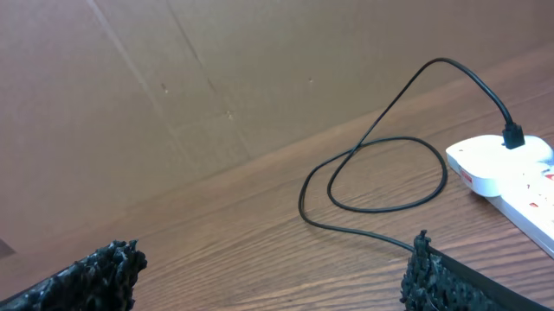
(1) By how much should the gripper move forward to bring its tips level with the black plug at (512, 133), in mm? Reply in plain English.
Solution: To be level with the black plug at (512, 133), the gripper must still advance 169 mm.
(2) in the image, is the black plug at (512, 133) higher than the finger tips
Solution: Yes.
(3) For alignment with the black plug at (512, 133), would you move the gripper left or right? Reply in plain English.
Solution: To line up with the black plug at (512, 133), the gripper must shift right.
